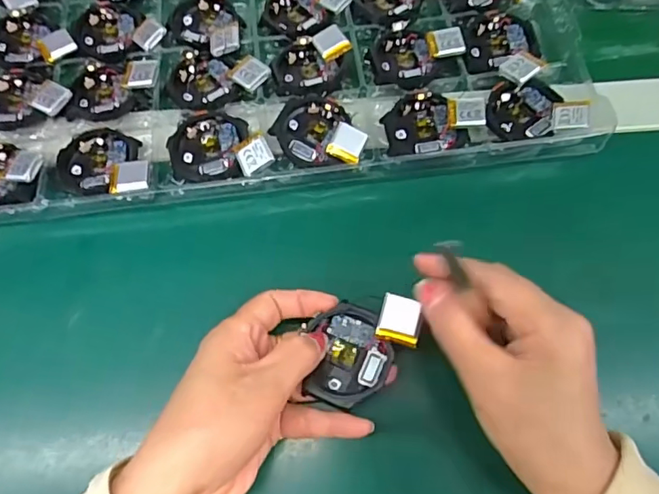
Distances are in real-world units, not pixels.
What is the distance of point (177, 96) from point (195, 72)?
0.076ft

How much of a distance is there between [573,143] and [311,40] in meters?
0.189

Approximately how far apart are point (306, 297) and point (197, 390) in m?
0.080

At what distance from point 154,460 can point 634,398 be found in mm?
255

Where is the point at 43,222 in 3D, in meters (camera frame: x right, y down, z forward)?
(-0.181, -0.016, 0.327)

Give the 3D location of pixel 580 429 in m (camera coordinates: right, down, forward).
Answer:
(0.108, 0.078, 0.222)

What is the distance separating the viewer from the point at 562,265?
32.4 centimetres

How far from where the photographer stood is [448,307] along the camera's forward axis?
0.243 meters

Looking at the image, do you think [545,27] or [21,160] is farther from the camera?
[545,27]

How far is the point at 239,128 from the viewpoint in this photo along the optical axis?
0.337 metres

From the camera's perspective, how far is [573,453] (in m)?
0.220

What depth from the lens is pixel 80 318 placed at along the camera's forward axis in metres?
0.312

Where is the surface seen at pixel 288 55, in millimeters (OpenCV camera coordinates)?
(-29, -135, 365)

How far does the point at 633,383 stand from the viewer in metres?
0.292

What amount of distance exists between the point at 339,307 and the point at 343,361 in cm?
2.9

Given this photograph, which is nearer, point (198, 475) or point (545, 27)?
point (198, 475)

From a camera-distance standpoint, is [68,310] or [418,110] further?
[418,110]

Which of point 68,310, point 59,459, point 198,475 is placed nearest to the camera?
point 198,475

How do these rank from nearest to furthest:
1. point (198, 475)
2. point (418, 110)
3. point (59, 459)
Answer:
point (198, 475), point (59, 459), point (418, 110)

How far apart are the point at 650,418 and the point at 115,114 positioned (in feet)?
1.237

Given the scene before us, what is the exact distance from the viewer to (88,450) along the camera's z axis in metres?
0.288

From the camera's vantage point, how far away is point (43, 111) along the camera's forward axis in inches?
13.28

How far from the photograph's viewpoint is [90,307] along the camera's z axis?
0.315m
